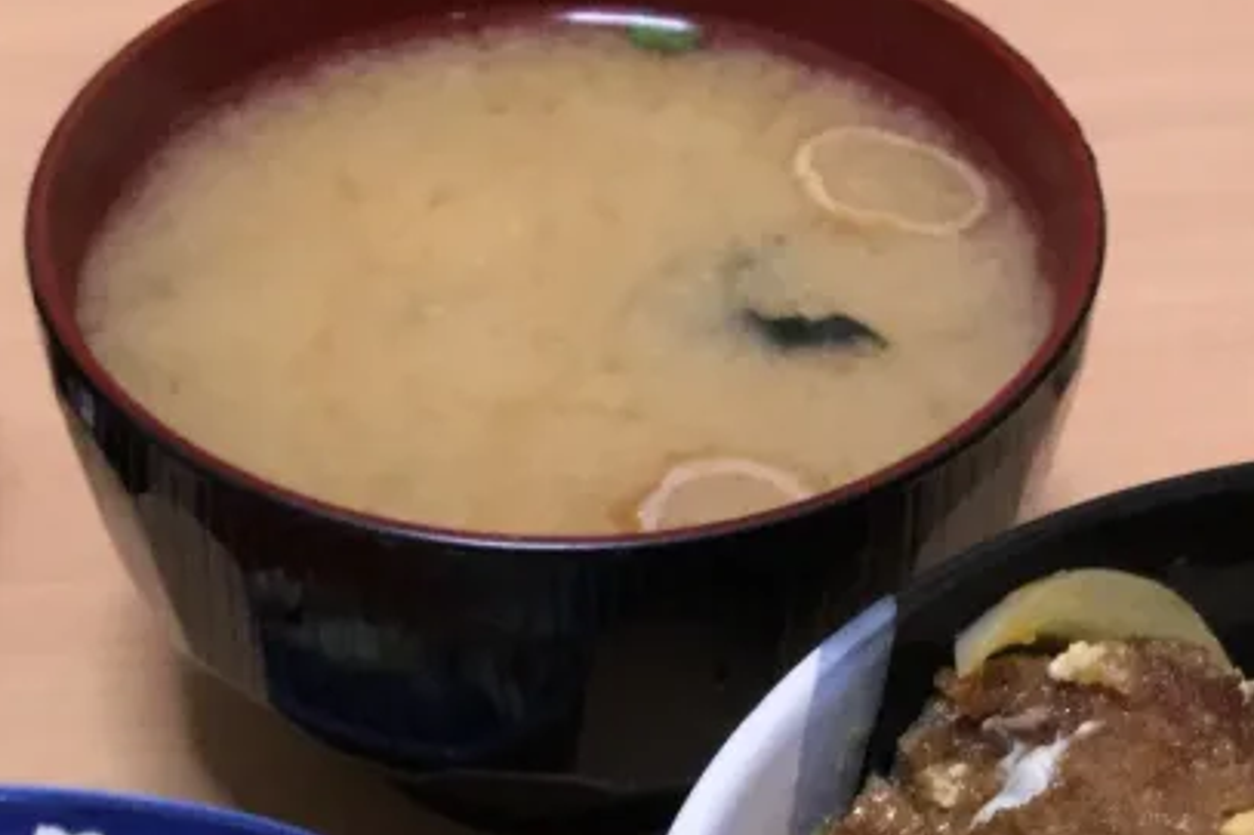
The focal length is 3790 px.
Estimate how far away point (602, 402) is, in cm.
42.3
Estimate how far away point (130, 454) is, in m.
0.388
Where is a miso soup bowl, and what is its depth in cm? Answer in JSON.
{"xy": [543, 614], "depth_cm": 37.8}
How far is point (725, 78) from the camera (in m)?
0.456
